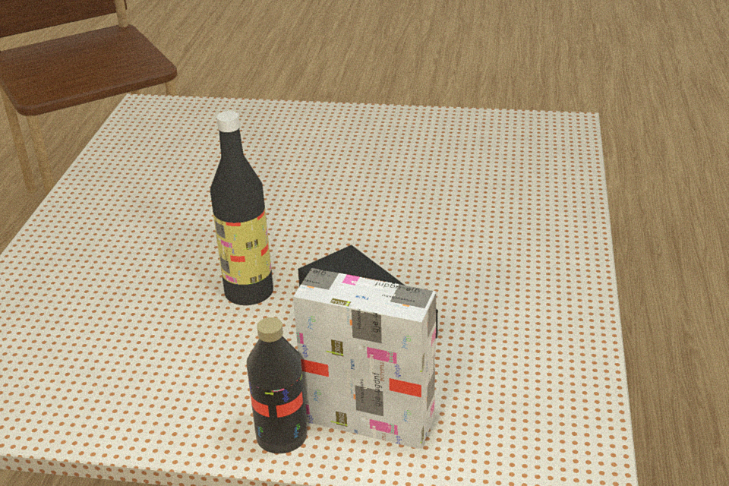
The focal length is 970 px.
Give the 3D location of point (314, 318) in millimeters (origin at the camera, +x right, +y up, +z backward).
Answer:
(-60, -90, -1150)

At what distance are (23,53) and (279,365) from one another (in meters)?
1.970

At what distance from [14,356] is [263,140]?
695 mm

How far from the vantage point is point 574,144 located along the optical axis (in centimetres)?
184.2

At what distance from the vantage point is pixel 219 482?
1.197 m

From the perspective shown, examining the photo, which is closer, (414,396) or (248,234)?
(414,396)

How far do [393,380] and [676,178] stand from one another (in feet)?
6.808

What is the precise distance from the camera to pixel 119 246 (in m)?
1.605

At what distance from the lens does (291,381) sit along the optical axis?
1158 mm

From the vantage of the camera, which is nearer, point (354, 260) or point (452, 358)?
point (452, 358)

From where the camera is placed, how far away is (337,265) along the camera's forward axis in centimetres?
145.2

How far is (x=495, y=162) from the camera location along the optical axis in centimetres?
179.6

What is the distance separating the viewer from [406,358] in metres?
1.135

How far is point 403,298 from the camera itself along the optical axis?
1131 mm

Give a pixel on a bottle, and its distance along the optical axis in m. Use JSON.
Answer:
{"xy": [276, 390], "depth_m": 1.154}

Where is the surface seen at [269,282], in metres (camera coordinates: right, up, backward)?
(-0.144, -0.060, -1.471)

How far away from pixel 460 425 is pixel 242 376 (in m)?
0.310

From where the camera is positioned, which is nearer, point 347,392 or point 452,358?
point 347,392
